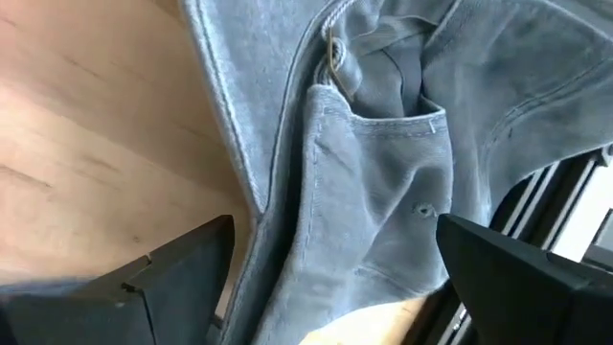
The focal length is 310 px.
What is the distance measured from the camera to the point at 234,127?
0.281 ft

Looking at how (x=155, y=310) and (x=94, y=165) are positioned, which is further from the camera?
(x=94, y=165)

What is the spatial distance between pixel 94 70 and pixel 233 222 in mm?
65

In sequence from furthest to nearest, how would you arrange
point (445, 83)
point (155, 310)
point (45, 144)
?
point (445, 83) > point (45, 144) > point (155, 310)

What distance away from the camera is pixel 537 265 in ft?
0.221

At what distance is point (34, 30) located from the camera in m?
0.087

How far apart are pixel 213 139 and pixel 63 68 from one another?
49mm

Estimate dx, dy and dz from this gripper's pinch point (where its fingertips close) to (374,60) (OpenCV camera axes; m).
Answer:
(0.012, -0.060, 0.004)

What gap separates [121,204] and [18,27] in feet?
0.190

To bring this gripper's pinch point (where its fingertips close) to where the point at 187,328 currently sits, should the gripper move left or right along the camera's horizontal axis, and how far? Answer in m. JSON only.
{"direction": "left", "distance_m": 0.040}

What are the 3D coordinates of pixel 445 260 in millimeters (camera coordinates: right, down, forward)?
(44, 28, 101)

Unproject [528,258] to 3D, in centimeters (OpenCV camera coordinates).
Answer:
(5.0, 2.0, 7.1)

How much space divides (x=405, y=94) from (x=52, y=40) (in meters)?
0.116

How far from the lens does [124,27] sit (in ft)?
0.318

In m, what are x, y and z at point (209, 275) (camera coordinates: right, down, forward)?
(-0.028, 0.028, 0.085)

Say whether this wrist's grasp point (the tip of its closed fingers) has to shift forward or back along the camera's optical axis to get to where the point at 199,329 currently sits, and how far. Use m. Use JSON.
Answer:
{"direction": "back", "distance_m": 0.029}

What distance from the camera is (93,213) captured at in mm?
104

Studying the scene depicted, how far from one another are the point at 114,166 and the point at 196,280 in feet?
0.179

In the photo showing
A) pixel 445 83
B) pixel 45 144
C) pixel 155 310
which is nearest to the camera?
pixel 155 310

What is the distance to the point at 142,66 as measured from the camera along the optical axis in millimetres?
102

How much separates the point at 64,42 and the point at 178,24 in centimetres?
3.3

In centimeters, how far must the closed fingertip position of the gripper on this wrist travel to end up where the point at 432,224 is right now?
4.1

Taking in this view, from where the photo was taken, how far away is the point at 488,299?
0.266 ft

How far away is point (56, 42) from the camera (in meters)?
0.090

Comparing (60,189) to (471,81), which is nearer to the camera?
(60,189)

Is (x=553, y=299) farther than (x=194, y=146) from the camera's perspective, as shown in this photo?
No

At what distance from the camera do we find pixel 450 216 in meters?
0.103
